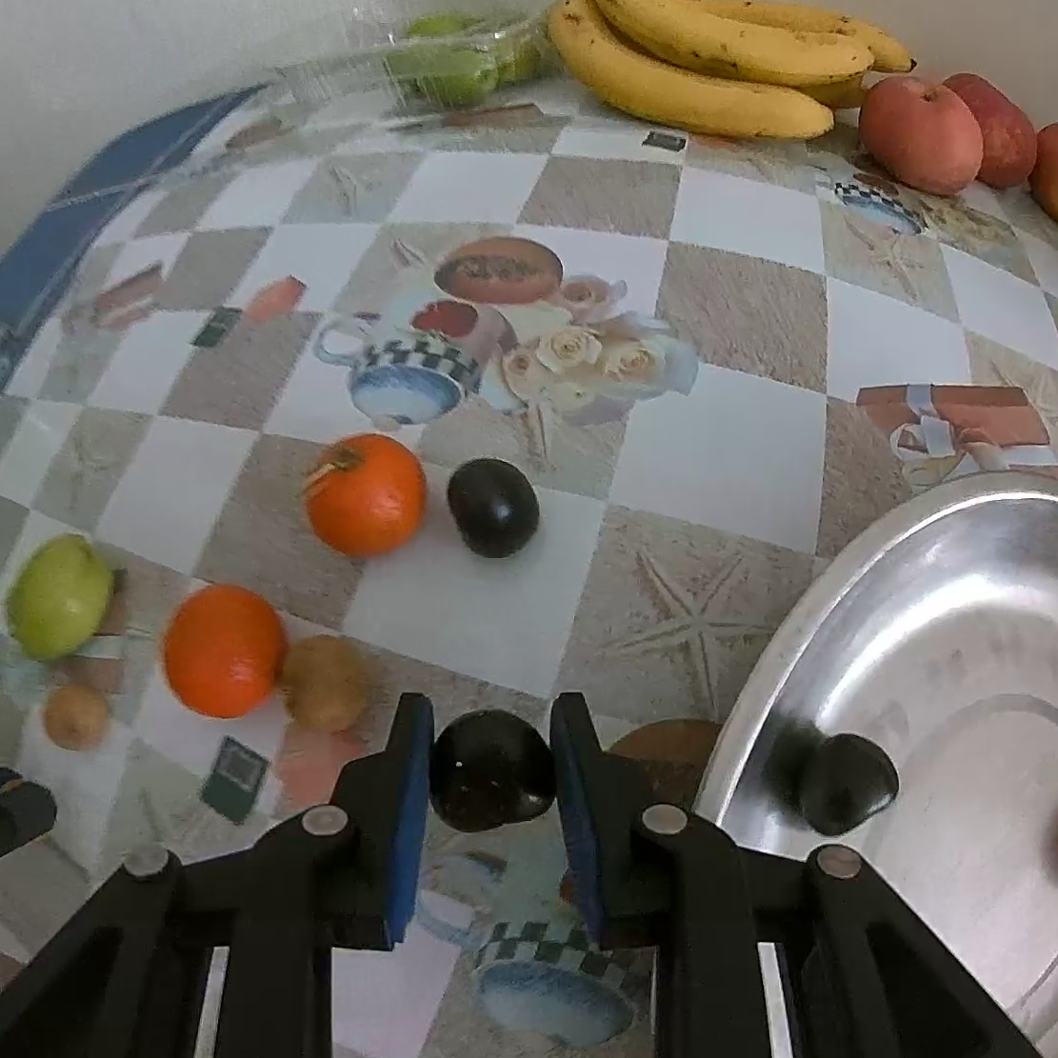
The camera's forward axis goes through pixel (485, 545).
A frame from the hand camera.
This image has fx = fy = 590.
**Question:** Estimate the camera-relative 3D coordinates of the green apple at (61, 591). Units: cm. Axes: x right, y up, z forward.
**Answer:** [-15.2, -1.1, 17.0]

